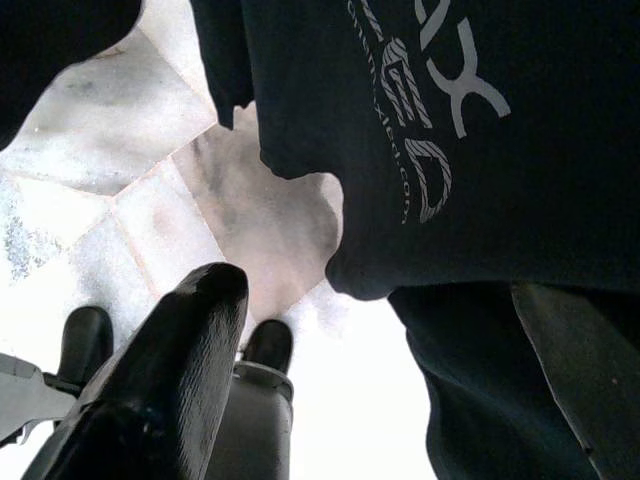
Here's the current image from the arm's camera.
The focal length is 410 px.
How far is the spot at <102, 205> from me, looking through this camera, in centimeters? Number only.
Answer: 62
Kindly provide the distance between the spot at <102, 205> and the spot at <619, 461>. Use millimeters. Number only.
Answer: 675
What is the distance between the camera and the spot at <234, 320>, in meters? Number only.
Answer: 0.09
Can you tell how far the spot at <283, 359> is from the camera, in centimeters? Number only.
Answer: 59
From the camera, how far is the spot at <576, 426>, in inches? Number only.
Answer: 3
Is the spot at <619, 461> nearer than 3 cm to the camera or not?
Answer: No.
